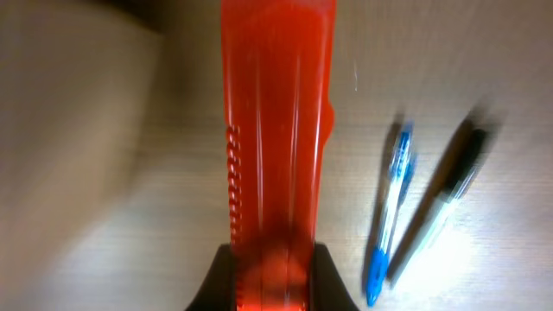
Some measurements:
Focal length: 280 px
In this photo, of the spot at pixel <98, 98> and the spot at pixel <26, 209>, the more distant one is the spot at pixel <26, 209>.
In this photo, of the spot at pixel <145, 152> and the spot at pixel <345, 65>, the more distant one is the spot at pixel <145, 152>.
In this photo, of the spot at pixel <56, 91> and the spot at pixel <187, 257>, the more distant one is the spot at pixel <187, 257>.
